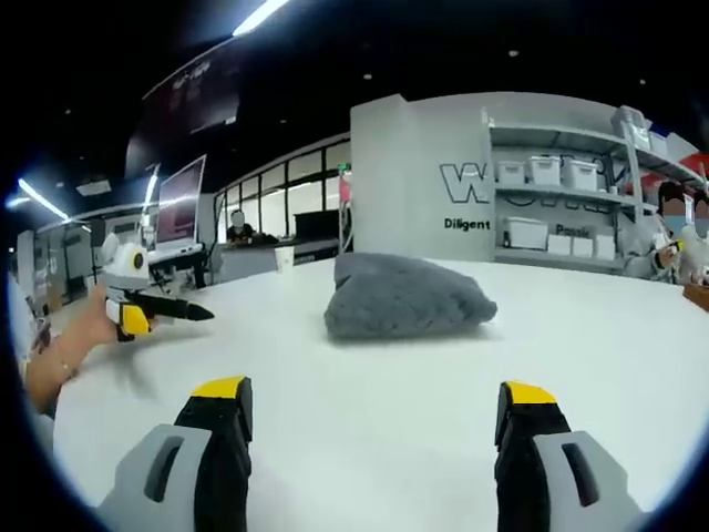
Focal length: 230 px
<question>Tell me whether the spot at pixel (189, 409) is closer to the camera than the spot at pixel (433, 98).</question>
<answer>Yes.</answer>
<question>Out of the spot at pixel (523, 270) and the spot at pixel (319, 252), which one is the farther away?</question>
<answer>spot at pixel (319, 252)</answer>
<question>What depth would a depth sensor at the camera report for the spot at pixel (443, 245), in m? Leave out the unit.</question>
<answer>2.56</answer>
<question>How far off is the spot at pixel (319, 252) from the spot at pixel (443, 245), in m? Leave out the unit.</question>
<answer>1.43</answer>
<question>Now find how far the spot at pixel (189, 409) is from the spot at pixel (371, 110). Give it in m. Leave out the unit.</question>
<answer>3.26</answer>
